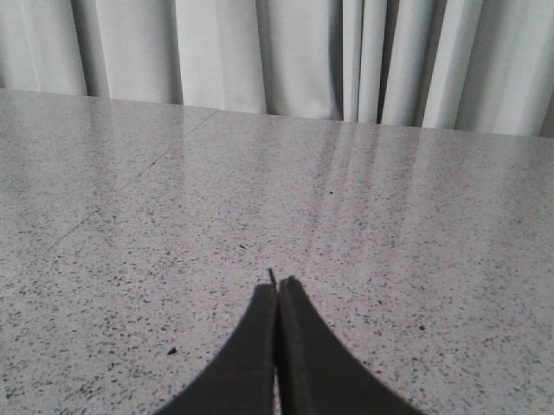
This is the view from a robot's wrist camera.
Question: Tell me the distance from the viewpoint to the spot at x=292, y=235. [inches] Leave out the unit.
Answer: 12.4

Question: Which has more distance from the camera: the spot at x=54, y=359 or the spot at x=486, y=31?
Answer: spot at x=486, y=31

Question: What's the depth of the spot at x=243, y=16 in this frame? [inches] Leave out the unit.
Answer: 22.6

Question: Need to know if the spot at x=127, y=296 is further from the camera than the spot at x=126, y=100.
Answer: no

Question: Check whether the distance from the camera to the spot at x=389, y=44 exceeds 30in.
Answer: no

